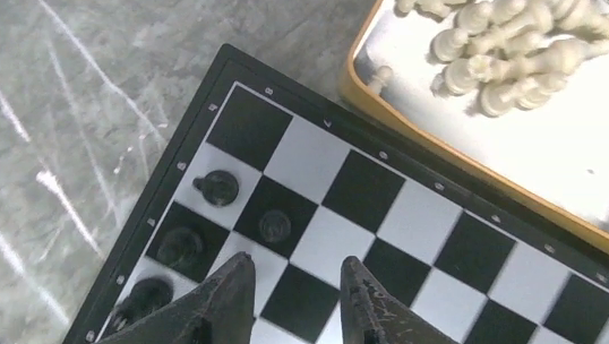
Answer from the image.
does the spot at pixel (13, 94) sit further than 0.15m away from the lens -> Yes.
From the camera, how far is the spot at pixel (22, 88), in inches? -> 10.0in.
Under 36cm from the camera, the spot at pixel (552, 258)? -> Yes.
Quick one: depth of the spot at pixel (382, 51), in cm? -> 25.4cm.
